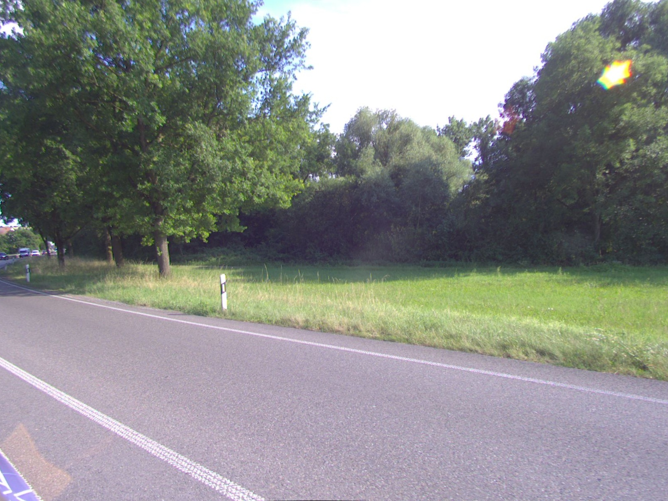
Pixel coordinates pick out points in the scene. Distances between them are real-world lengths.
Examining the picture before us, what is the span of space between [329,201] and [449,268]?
1337 centimetres

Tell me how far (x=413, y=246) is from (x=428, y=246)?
149cm

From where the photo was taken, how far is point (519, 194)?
32328 mm

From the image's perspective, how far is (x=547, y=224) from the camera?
97.1 ft

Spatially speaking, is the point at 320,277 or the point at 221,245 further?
the point at 221,245

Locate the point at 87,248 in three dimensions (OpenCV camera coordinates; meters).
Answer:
(-45.63, -0.44, 75.44)

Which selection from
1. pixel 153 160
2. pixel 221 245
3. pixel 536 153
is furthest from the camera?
pixel 221 245

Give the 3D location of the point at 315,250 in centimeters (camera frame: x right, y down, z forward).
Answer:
(-181, 1, 3898)

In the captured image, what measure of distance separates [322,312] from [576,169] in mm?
23705

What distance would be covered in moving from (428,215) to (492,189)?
5655mm

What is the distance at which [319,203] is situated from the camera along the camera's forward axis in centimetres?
3701

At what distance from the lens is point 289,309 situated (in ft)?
33.4

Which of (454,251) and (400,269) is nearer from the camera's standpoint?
(400,269)

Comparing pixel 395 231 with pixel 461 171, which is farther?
pixel 461 171

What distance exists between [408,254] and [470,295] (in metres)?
17.5

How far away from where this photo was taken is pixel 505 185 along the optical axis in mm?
30985

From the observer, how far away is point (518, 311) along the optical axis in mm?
12925

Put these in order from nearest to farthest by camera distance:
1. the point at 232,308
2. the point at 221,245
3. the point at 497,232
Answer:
the point at 232,308 → the point at 497,232 → the point at 221,245

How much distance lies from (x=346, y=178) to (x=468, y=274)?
24017mm

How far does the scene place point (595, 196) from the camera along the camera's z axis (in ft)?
92.1

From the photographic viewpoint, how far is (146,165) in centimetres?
1781

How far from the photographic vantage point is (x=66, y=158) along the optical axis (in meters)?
22.1

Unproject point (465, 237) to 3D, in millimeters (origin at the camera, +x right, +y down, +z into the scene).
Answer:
(10042, -979, 32356)
